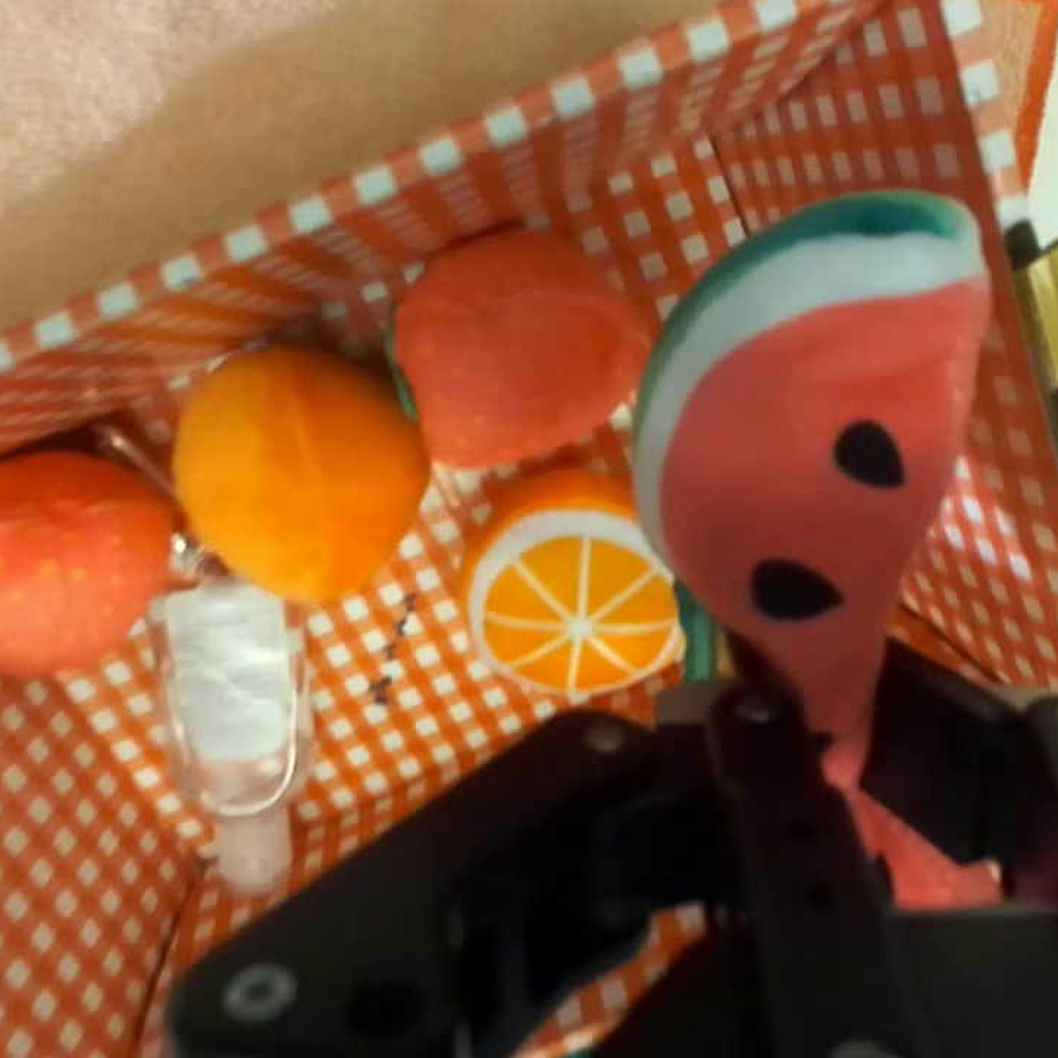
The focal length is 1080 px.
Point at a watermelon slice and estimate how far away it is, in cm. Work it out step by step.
Location: (814, 443)
Opposite edges: (638, 410), (939, 507)
Apparent size = √((939 - 638)² + (507 - 410)²) = 316 px
Real size ≈ 4.0 cm
Distance = focal length · real size / apparent size = 1080 · 4.0 / 316 = 13.7 cm
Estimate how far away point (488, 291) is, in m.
0.21
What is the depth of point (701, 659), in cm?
16.2
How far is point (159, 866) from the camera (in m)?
0.30
